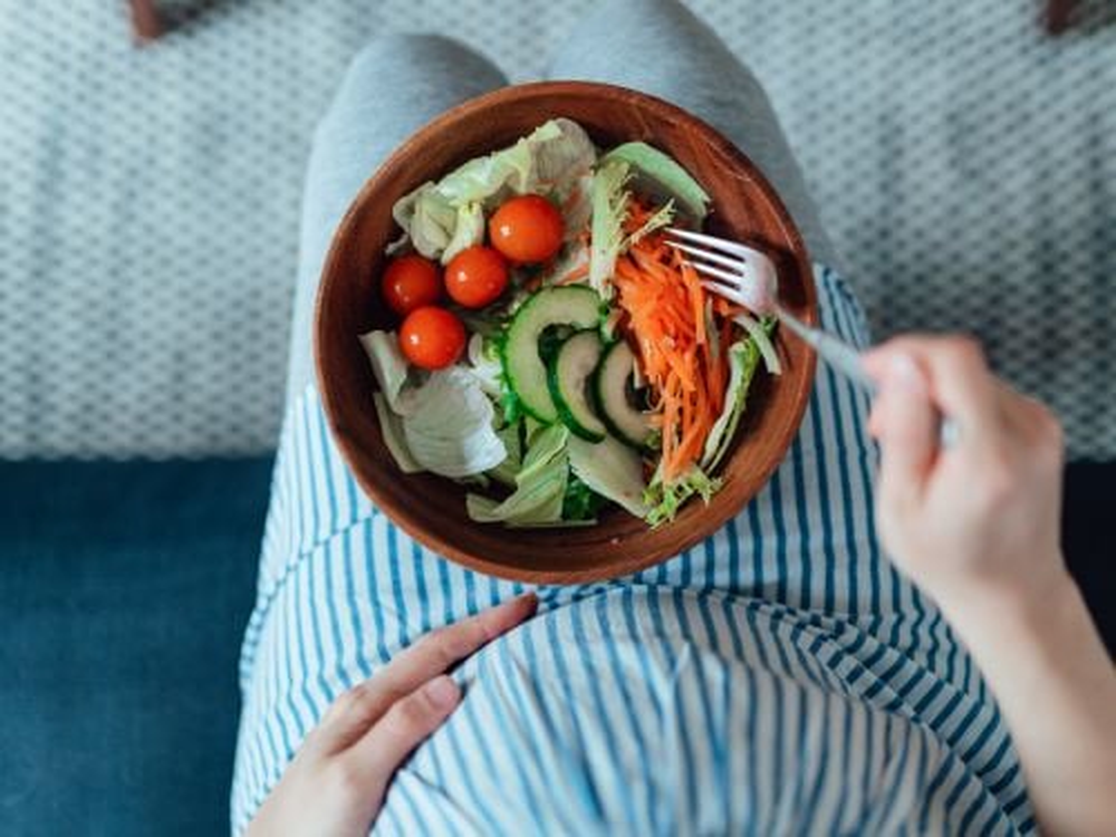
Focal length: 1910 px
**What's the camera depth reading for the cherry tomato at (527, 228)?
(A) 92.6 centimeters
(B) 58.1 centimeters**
(A)

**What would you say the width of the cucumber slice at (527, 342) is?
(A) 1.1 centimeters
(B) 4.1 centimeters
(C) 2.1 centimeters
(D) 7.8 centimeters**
(B)

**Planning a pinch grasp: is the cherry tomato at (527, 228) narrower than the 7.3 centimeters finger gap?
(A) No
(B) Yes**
(B)

